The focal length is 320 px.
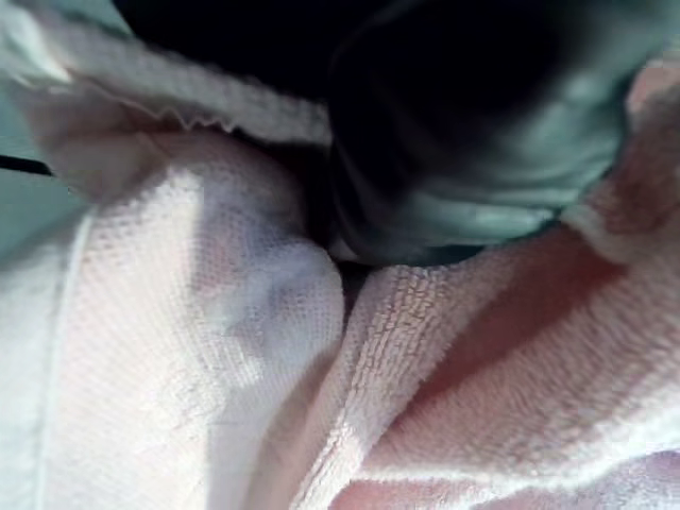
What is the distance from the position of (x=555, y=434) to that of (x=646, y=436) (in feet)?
0.068

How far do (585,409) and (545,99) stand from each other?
0.234 feet

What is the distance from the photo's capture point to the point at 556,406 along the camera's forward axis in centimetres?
7.9

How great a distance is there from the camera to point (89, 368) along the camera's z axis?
8.1 centimetres

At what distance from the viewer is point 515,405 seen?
0.078 m

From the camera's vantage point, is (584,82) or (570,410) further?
(570,410)

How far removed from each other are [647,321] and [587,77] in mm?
58

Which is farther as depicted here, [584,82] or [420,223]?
[420,223]

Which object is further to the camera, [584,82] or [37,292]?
[37,292]

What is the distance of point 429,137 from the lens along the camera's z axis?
0.205 feet

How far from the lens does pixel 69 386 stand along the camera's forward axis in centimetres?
8.1

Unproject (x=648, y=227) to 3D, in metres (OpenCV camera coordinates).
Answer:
(0.073, -0.009, 0.078)

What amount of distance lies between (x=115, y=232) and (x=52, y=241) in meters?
0.018

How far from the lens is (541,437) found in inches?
3.10

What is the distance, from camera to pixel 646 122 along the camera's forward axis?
0.070m

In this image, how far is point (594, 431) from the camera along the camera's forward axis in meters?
0.077

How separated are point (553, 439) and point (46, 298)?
13.0cm

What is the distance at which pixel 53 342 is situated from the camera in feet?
0.266

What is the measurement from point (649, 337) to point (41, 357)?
0.482 feet

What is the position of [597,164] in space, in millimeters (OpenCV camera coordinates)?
(47, -19, 61)

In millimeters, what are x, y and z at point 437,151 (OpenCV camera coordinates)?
(17, -22, 62)
